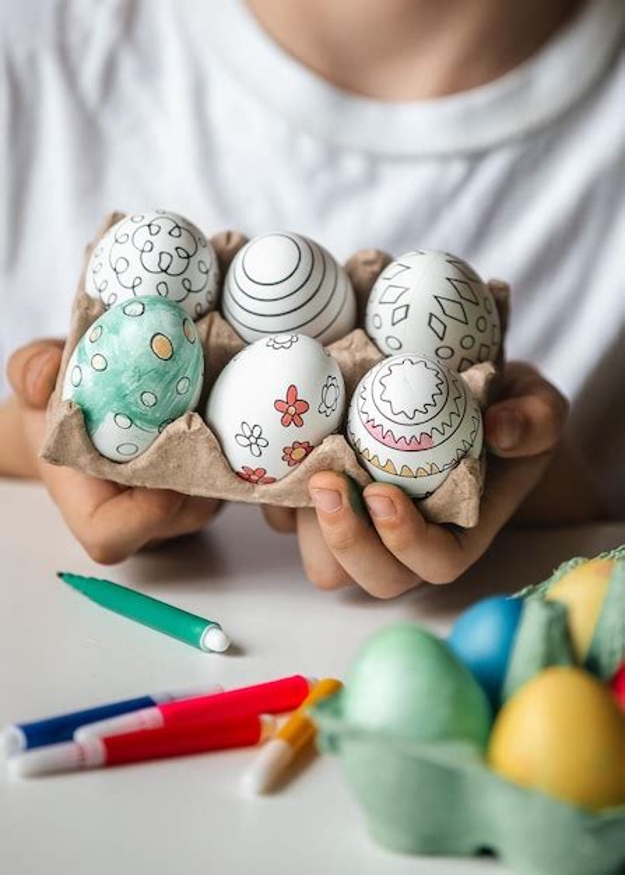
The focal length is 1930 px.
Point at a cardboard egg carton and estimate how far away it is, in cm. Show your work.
Location: (196, 439)
Edges: (49, 410), (485, 406)
Span in pixels = √((485 − 49)² + (410 − 406)²) = 436 px
Physical span ≈ 14.8 cm
Distance from the camera = focal length × physical span ÷ span in pixels = 1930 × 14.8 ÷ 436 = 65.5 cm
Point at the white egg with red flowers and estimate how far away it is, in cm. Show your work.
Location: (276, 406)
Edges: (234, 470), (316, 341)
Span in pixels = √((316 − 234)² + (470 − 341)²) = 153 px
Physical span ≈ 5.1 cm
Distance from the camera = focal length × physical span ÷ span in pixels = 1930 × 5.1 ÷ 153 = 64.3 cm
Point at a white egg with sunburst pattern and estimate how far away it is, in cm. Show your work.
Location: (413, 422)
Edges: (389, 358), (438, 487)
Span in pixels = √((438 − 389)² + (487 − 358)²) = 138 px
Physical span ≈ 4.6 cm
Distance from the camera = focal length × physical span ÷ span in pixels = 1930 × 4.6 ÷ 138 = 64.3 cm
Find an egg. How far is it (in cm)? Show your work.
Location: (134, 375)
Edges: (101, 453), (168, 301)
Span in pixels = √((168 − 101)² + (453 − 301)²) = 166 px
Physical span ≈ 5.6 cm
Distance from the camera = focal length × physical span ÷ span in pixels = 1930 × 5.6 ÷ 166 = 65.1 cm
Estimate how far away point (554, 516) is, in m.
0.811
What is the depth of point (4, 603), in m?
0.677
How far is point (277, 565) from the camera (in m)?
0.735
